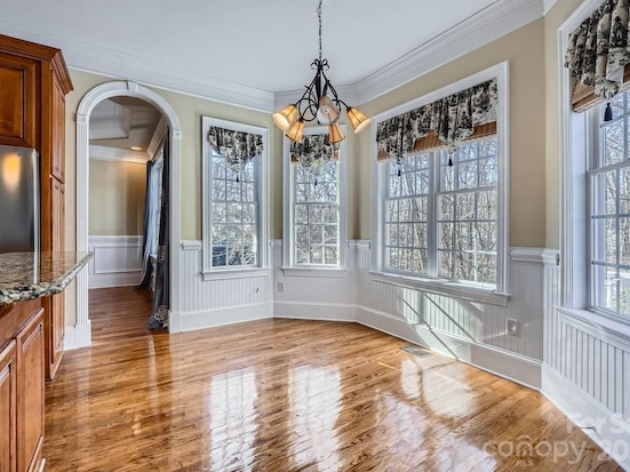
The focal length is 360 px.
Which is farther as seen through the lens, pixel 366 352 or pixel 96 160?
pixel 96 160

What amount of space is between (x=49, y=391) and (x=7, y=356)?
184 centimetres

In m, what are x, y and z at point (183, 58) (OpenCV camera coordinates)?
(-1.32, -1.78, 3.65)

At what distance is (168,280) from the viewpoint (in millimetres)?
4098

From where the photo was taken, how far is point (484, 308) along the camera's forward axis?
2.94 metres

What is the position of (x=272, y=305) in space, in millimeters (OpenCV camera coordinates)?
(-541, 895, 4641)

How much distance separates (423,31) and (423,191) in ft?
4.64

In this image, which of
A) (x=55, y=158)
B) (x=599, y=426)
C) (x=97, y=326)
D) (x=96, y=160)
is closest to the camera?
(x=599, y=426)

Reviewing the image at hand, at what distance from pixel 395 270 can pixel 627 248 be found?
7.20 feet

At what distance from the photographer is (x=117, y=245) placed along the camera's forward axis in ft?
23.3

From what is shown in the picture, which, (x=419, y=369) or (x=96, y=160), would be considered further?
(x=96, y=160)

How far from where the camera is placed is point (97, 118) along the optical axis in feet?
17.1

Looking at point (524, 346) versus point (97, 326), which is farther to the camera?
point (97, 326)

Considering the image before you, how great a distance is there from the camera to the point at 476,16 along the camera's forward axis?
2.86m

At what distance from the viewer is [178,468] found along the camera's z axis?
1.77 m

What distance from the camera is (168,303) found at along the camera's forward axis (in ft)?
13.4

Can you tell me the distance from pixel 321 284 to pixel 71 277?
357 centimetres

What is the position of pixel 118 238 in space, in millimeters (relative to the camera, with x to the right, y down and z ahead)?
(-3848, 46, 7119)

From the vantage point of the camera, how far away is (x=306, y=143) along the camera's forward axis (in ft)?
14.4

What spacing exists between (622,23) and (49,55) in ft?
11.5

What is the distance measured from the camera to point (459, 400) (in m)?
2.43

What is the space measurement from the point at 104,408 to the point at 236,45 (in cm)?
312

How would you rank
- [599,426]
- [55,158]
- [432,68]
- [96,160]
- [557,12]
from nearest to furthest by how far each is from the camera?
1. [599,426]
2. [557,12]
3. [55,158]
4. [432,68]
5. [96,160]
